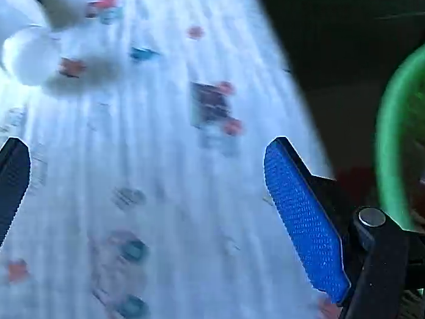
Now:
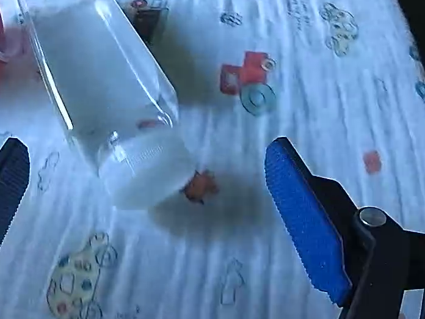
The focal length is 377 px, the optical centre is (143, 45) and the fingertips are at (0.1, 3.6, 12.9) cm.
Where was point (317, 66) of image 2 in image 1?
out of view
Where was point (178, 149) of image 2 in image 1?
[44, 34]
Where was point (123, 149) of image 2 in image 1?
[11, 40]
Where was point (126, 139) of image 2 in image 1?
[13, 34]
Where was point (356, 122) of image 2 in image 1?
[183, 13]
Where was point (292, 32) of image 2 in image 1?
out of view
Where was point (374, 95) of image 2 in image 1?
out of view
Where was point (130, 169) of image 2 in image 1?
[17, 49]
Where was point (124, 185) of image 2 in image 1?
[15, 61]
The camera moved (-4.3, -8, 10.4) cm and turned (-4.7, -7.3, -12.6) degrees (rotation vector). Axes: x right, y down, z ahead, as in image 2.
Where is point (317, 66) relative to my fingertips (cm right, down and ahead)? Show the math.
In image 1: out of view, so can't triangulate
Depth ~ 21.1 cm
Right of the camera ~ 10.5 cm
Down from the camera ~ 1.3 cm
From the fingertips = (right, down, depth) - fingertips = (10.5, 1.3, 21.1) - (0.1, 3.6, 12.9) = (10.4, -2.3, 8.2) cm
Is that point where the fingertips would close? no
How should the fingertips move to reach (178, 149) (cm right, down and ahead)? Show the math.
In image 1: (44, 34)
Lens distortion: small
With the camera's turn undone = (44, 34) rotated by (4.7, 7.3, 12.6) degrees = (101, -12)
Disparity in y = -12 - 149 = -161 px
Pixels from centre = -12 - 45 = -57 px
Depth = (focal length * move down - pixels from centre * move ahead) / disparity = (377 * (-8) - (-57) * 10.4) / (-161) = (-3016 - (-592.8)) / (-161) = -2423.2 / (-161) = 15.1 cm
Right of the camera ~ 1.5 cm
Down from the camera ~ 4.3 cm
From the fingertips = (right, down, depth) - fingertips = (1.5, 4.3, 15.1) - (0.1, 3.6, 12.9) = (1.4, 0.7, 2.2) cm
Is that point where the fingertips would close? no
